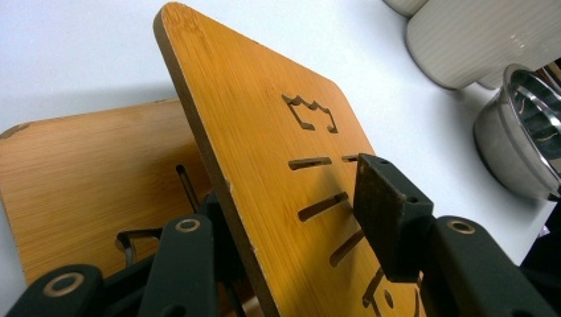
Q: How far does the camera sit from the top board near (265, 144)? Use a full sentence.
A: The camera sees the top board near (265, 144) at a depth of 7.6 cm.
Q: Length of the straight line joining the top board near (265, 144) and the spot at (420, 91)? Use a full sentence.
A: distance from the top board near (265, 144) to the spot at (420, 91) is roughly 21.7 cm
Q: Looking at this photo, is the spot at (132, 211) or the spot at (35, 20) farther from where the picture was taken? Use a full sentence.
A: Checking the spot at (132, 211) against the spot at (35, 20), the farther from the camera turns out to be the spot at (35, 20).
Q: How far back from the lens is the spot at (91, 91)? Use a full sentence.
A: The camera sees the spot at (91, 91) at a depth of 12.2 cm.
Q: How far is it from the spot at (35, 20) over to the spot at (132, 211)? Use a full sentence.
A: Measured in 3D, the distance from the spot at (35, 20) to the spot at (132, 211) is 9.8 cm.
Q: What's the distance to the spot at (290, 260) from the camera position? Use a full sentence.
A: The camera is separated from the spot at (290, 260) by 6.4 cm.
Q: Assess if the spot at (291, 276) is at a larger distance from the camera than the spot at (119, 103). (yes/no)
A: No.
Q: How far does the camera sit from the spot at (420, 91)? Use a full sentence.
A: The camera is separated from the spot at (420, 91) by 24.6 cm.
